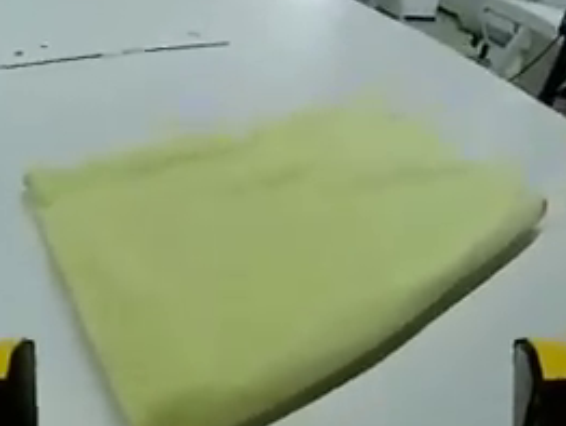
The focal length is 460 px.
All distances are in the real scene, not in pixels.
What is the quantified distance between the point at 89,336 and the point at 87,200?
0.345ft

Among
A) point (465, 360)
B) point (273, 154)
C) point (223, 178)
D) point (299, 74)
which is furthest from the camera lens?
point (299, 74)

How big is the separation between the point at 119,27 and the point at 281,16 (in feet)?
0.936

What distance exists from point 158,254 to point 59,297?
65 mm

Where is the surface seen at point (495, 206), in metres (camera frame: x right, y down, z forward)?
(0.183, -0.001, 0.363)

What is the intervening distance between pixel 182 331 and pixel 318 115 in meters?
0.278

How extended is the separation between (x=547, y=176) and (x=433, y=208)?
0.684 ft

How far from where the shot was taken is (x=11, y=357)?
8.9 cm

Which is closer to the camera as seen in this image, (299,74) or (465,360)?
(465,360)

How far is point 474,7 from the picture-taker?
15.156 ft

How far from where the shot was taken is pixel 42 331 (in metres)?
0.205

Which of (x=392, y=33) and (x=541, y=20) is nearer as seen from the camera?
(x=392, y=33)

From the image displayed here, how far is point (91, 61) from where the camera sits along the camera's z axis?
1.466 feet

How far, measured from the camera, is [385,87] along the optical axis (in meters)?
0.542

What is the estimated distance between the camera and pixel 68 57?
17.30 inches

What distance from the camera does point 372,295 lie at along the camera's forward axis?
27.3 centimetres

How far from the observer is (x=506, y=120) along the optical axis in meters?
0.554

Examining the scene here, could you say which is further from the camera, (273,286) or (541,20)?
(541,20)

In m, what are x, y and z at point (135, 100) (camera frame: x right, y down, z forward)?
(-0.137, -0.102, 0.397)

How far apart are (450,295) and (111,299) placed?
21.0 cm

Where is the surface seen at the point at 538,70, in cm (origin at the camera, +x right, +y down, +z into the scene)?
(139.8, -72.6, 210.3)

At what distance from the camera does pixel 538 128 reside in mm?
563

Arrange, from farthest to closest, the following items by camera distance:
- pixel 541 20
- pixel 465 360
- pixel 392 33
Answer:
pixel 541 20
pixel 392 33
pixel 465 360
